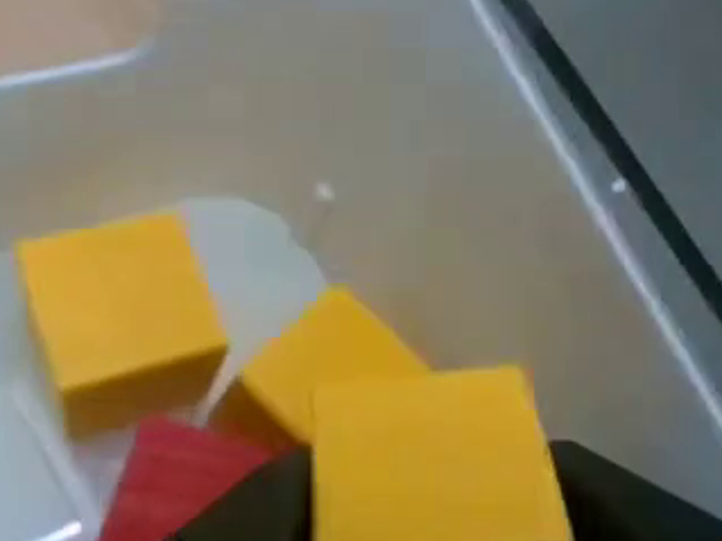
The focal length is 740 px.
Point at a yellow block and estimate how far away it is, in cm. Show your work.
Position in the image: (440, 524)
Edges: (314, 529), (562, 505)
Span in the image = √((562 − 314)² + (529 − 505)²) = 249 px
Real span ≈ 2.9 cm
Distance = focal length × real span ÷ span in the image = 740 × 2.9 ÷ 249 = 8.6 cm
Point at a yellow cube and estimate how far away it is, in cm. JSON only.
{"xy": [340, 345], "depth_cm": 14.0}
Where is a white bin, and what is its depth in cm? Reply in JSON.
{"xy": [324, 96], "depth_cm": 14.1}
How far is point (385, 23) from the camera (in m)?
0.122
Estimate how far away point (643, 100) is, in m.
1.595
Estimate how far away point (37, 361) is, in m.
0.149
